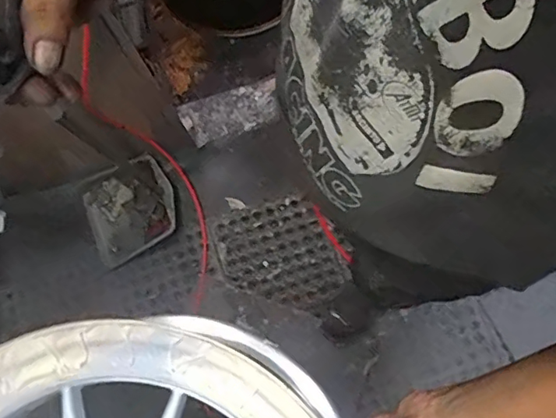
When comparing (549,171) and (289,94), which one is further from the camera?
(289,94)

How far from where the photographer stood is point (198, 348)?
432 mm

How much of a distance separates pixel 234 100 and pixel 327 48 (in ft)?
3.890

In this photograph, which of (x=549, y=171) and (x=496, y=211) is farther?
(x=496, y=211)

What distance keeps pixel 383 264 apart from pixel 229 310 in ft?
2.796

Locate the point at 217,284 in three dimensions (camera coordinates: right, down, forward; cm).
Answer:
(-16.0, 19.9, 139.5)

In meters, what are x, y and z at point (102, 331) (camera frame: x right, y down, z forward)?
(-0.145, 0.101, 0.436)

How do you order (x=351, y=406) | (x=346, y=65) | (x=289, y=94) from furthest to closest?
(x=351, y=406) > (x=289, y=94) > (x=346, y=65)

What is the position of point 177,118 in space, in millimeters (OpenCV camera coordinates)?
(-286, -257, 1493)

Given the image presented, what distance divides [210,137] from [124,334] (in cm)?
109.1

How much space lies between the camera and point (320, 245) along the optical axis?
1.401 metres

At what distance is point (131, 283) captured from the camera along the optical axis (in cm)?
140.3

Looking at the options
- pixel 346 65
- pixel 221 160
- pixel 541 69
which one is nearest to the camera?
pixel 541 69

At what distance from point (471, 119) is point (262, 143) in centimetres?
118.1

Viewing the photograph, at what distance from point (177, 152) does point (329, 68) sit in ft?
3.845

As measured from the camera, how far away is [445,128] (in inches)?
11.51

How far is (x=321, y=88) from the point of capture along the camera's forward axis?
1.210 ft

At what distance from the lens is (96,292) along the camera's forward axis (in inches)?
54.83

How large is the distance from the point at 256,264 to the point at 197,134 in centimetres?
40.6

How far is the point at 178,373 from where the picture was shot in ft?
1.423

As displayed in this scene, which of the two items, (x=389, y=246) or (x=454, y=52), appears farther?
(x=389, y=246)

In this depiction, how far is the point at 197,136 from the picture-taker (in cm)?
148.6

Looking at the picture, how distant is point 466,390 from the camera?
502 mm
